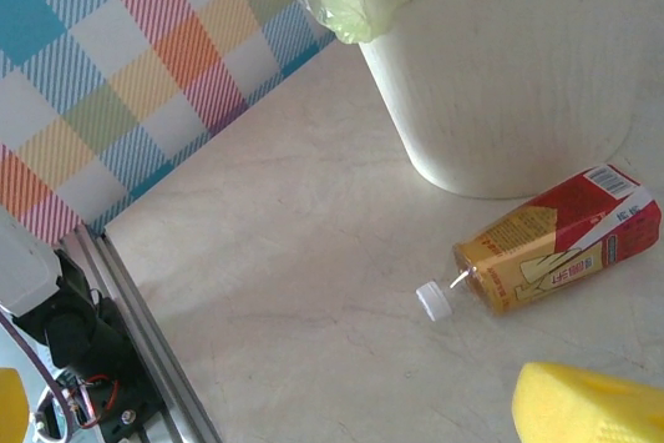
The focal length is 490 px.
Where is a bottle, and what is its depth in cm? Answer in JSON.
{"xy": [599, 217], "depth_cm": 35.5}
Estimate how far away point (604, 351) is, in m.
0.35
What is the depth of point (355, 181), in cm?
59.0
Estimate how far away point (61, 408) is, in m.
0.53
